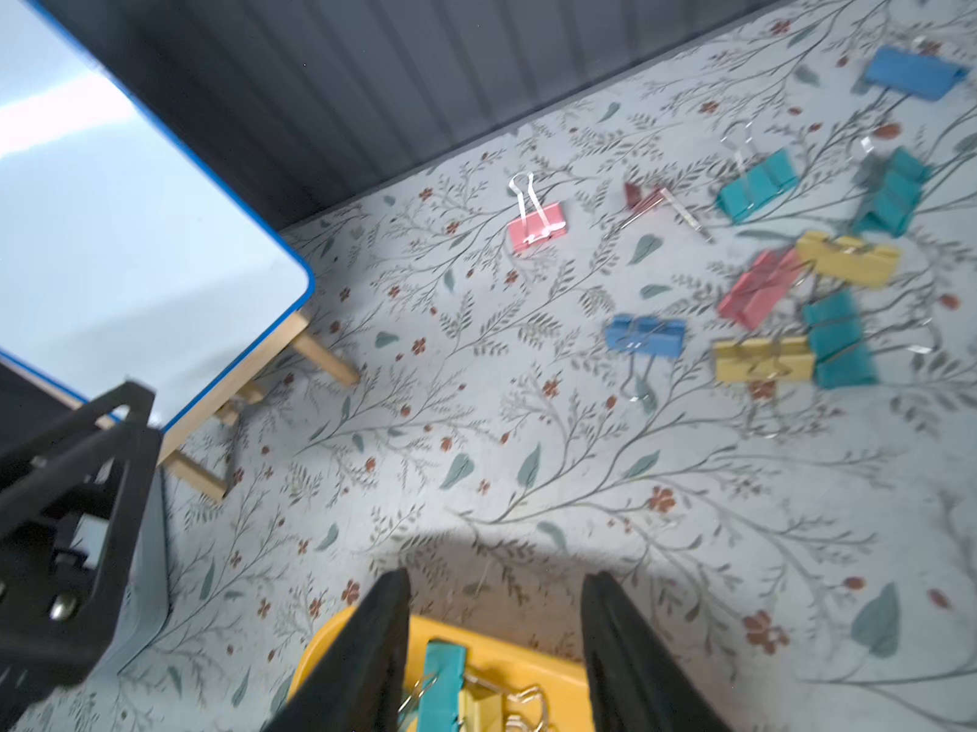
Q: width check, the teal binder clip located at [885, 215] vs 2 inches: is it wider
A: no
Q: the depth at the pink clip located at [763, 285] (inches)?
A: about 10.5 inches
Q: Looking at the pink clip located at [763, 285], how wide is it (inches)?
A: about 1.1 inches
Q: What length does the teal binder clip located at [885, 215] have (inches)?
A: about 2.0 inches
Q: What distance separates the teal binder clip located at [885, 215] from the camera (inches)?
A: about 10.1 inches
